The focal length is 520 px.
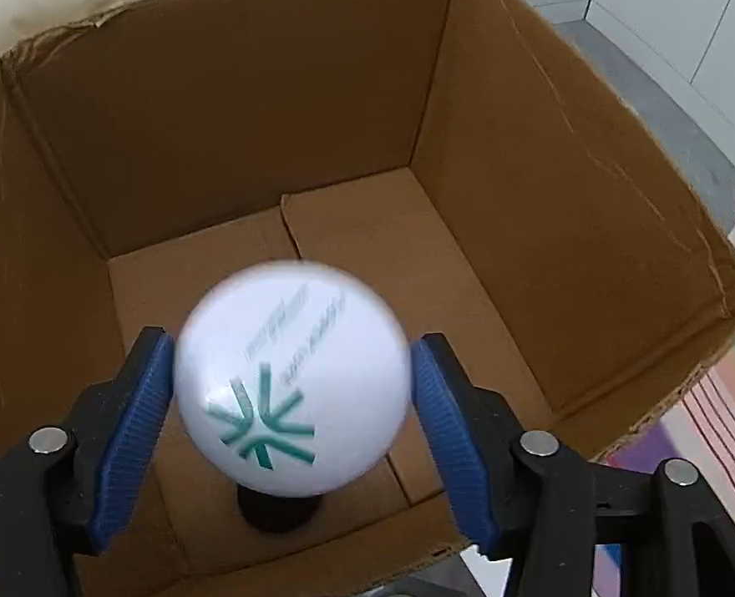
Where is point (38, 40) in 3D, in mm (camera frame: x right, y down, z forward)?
(-167, -128, 199)

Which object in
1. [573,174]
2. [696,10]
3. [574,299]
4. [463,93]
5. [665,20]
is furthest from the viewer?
[665,20]

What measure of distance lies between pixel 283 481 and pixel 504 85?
27.5cm

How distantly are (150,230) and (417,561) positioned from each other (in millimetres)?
331

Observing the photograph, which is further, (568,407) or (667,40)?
(667,40)

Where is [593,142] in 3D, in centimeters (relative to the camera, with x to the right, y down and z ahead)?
(12.4, -7.8, 24.9)

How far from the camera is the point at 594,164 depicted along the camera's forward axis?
255mm

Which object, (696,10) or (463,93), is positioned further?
(696,10)

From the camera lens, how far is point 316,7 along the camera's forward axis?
0.267 metres

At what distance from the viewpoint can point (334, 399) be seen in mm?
112

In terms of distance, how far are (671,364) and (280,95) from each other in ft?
0.928

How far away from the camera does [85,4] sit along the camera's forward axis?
0.332 m

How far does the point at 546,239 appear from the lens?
31.9 centimetres

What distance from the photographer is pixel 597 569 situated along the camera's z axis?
0.279m

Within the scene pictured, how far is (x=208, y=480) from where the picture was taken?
12.65 inches

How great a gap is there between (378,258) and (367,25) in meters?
0.181

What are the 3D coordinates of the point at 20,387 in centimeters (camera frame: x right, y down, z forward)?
(-13.2, 4.1, 16.6)

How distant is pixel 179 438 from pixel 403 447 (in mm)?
153

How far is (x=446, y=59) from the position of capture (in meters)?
0.337

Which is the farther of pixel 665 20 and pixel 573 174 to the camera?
pixel 665 20

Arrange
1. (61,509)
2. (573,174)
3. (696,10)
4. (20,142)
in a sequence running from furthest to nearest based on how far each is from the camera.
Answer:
(696,10)
(573,174)
(20,142)
(61,509)

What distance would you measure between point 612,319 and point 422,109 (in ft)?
0.734

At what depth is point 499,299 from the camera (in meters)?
0.398
